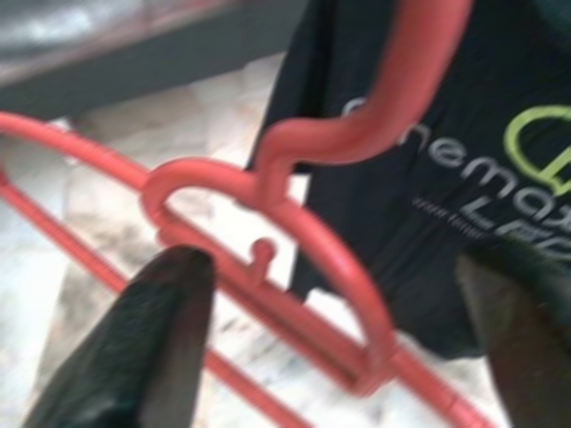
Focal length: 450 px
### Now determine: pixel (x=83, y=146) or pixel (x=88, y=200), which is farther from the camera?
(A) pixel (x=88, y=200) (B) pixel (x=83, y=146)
(A)

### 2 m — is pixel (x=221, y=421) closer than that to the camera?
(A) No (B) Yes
(B)

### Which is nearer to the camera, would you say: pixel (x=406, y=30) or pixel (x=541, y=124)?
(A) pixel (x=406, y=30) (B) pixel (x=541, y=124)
(A)

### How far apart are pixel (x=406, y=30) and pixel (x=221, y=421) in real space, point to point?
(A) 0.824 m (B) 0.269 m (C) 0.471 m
(A)

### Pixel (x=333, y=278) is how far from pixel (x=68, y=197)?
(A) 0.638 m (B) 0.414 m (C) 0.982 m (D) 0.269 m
(C)

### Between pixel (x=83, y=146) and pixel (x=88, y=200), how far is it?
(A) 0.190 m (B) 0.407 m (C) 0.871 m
(C)

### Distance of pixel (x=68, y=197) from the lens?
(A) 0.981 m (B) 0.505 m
(A)

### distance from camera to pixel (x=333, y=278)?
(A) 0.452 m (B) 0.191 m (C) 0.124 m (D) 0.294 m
(C)

